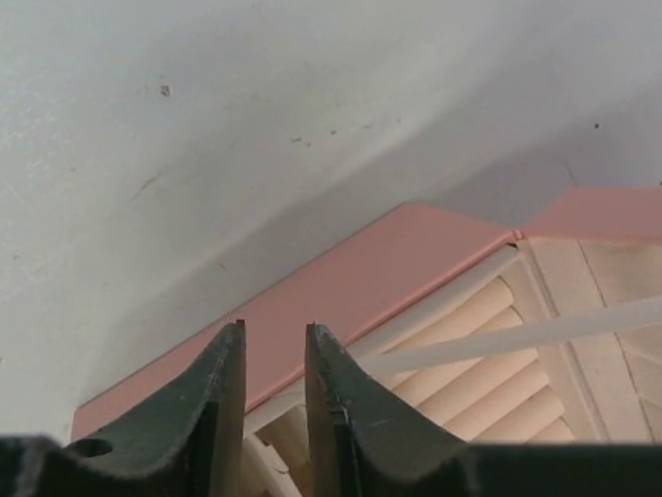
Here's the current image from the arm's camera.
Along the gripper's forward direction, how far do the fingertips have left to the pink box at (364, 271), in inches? The pink box at (364, 271) is 2.3 inches ahead.
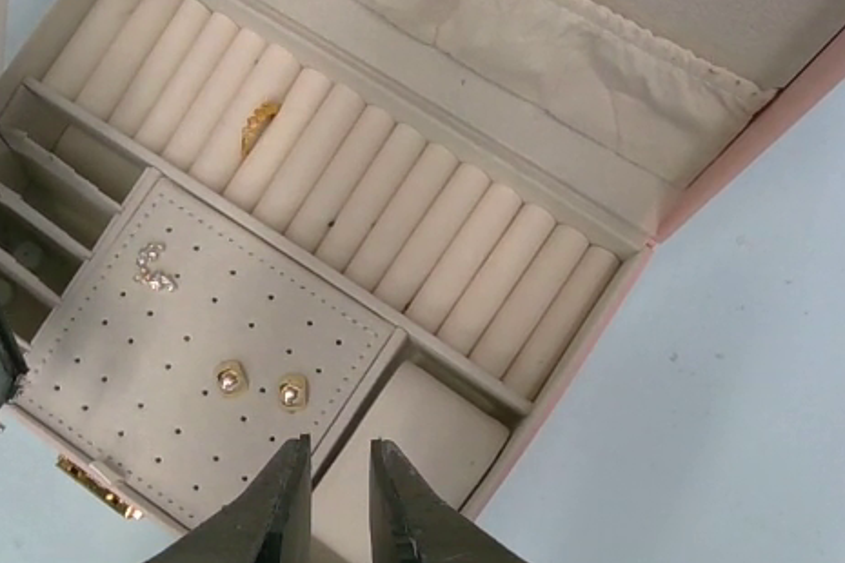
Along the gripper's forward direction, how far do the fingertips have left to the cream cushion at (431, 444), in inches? The cream cushion at (431, 444) is 1.9 inches ahead.
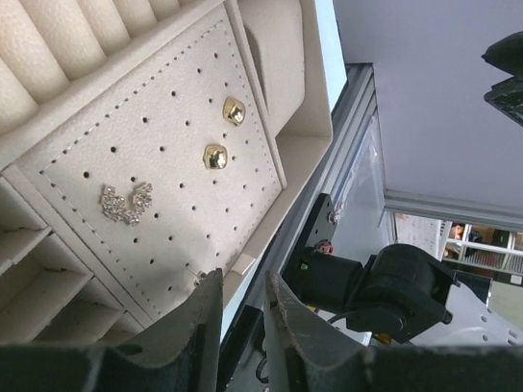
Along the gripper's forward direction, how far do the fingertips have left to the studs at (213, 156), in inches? The studs at (213, 156) is 1.6 inches ahead.
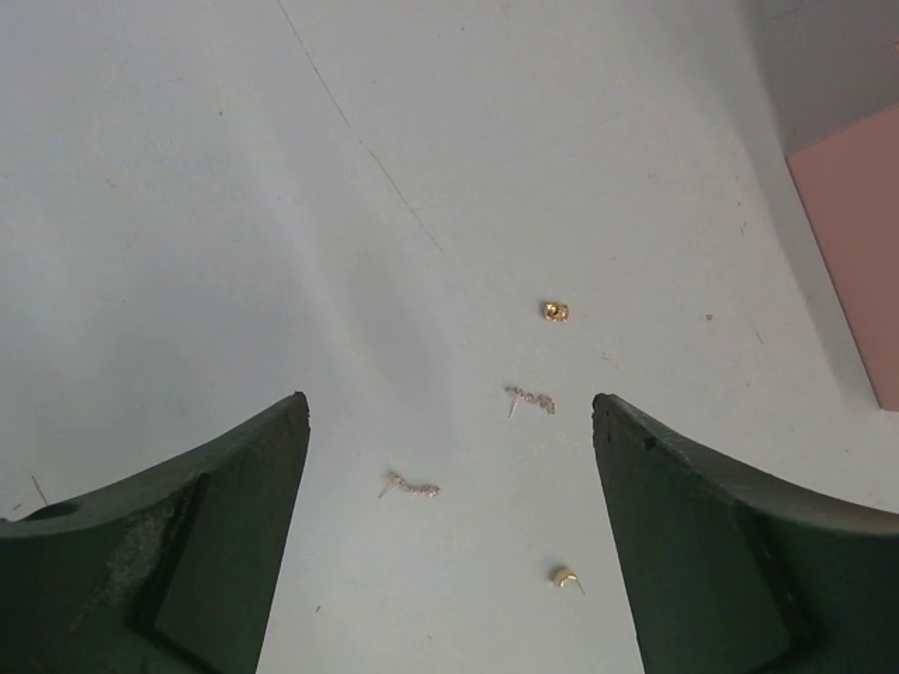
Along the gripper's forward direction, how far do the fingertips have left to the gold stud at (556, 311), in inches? The gold stud at (556, 311) is 4.5 inches ahead.
